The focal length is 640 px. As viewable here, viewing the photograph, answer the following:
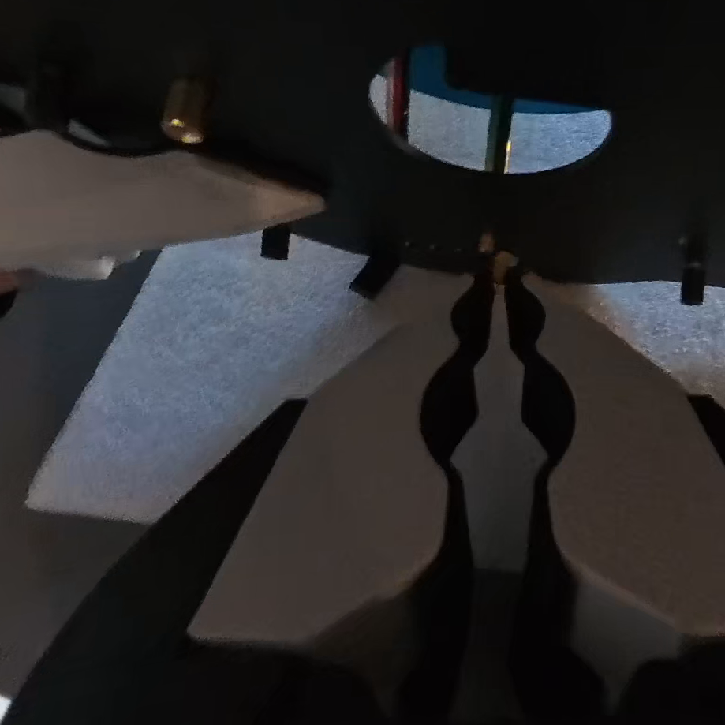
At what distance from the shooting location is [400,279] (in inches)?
7.13

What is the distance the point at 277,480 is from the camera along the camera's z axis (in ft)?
0.287

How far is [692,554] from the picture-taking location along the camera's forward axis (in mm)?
66

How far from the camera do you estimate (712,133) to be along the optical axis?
0.090m

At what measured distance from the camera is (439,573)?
0.237ft

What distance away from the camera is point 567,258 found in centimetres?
15.3

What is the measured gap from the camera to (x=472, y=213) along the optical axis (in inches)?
5.46
